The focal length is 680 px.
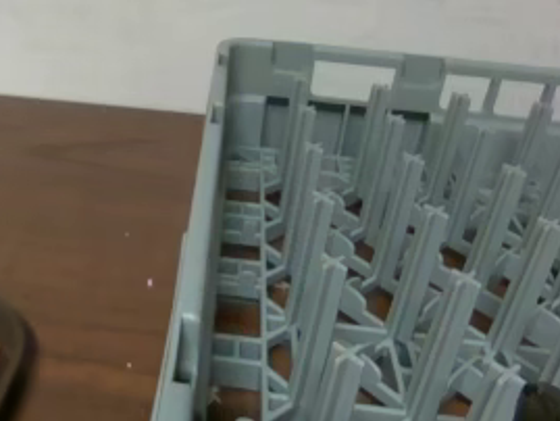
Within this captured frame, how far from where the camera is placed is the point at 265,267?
397mm

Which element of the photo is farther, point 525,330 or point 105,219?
point 105,219

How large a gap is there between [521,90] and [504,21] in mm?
79

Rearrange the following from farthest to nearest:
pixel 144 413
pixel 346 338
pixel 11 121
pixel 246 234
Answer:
1. pixel 11 121
2. pixel 246 234
3. pixel 346 338
4. pixel 144 413

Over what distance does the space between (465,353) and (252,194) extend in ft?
0.579

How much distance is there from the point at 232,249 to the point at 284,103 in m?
0.149

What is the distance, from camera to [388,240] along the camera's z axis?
16.15 inches

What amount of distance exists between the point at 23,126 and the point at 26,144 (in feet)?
0.120

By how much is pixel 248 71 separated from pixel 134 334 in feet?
0.754

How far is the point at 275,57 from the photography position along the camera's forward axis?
1.639 ft

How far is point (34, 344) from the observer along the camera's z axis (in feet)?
1.085

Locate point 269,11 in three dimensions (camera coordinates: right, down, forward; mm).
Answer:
(-11, -167, 570)

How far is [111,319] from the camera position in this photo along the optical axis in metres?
0.358

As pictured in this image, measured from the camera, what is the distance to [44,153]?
50.5cm

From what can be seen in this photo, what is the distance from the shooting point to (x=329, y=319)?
29.2 centimetres

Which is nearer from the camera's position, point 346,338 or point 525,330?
point 346,338

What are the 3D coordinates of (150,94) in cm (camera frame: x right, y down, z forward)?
(-11.7, -10.4, 59.5)

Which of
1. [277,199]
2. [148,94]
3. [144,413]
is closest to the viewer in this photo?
[144,413]

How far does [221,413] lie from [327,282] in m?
0.077

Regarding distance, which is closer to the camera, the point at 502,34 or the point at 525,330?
the point at 525,330

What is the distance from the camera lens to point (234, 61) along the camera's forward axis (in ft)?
1.592

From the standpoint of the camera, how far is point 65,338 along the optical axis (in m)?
0.339

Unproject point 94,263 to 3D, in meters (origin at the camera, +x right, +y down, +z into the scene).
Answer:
(-0.112, 0.032, 0.397)
